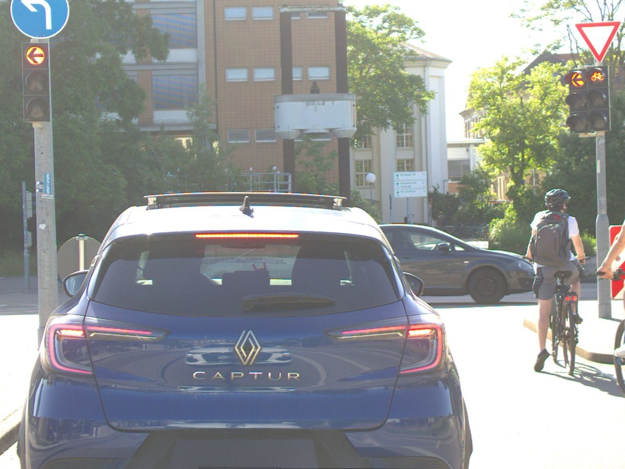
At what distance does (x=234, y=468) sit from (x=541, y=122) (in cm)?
7270

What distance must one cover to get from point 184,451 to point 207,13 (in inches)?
2994

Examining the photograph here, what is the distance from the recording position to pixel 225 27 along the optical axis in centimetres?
7934

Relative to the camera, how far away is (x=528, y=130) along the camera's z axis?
75948 mm

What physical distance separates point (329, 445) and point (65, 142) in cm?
4849

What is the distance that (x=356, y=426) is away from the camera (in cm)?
485

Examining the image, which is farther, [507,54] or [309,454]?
[507,54]

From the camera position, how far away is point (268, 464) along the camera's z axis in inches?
195

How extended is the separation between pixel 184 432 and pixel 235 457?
0.21 meters

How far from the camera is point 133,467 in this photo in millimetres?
4842

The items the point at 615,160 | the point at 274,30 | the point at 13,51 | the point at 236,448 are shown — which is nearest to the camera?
the point at 236,448

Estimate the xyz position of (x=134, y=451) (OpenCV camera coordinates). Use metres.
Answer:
(-0.65, 0.78, 4.84)

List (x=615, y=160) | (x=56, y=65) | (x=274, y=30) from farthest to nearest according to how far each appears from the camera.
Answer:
(x=274, y=30) > (x=56, y=65) > (x=615, y=160)

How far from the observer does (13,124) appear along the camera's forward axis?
172 feet

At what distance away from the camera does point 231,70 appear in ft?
260

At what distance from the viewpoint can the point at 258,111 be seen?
79.4 meters

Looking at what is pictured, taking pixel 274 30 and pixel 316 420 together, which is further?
pixel 274 30

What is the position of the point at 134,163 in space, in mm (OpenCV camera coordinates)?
(-7965, -3140, 59728)

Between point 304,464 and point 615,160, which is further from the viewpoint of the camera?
point 615,160

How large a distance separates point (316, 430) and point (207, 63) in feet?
248

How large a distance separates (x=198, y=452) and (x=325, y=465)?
1.65 ft

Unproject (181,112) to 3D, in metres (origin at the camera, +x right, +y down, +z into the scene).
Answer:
(-7.77, -7.21, 79.58)

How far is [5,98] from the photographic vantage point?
5540cm
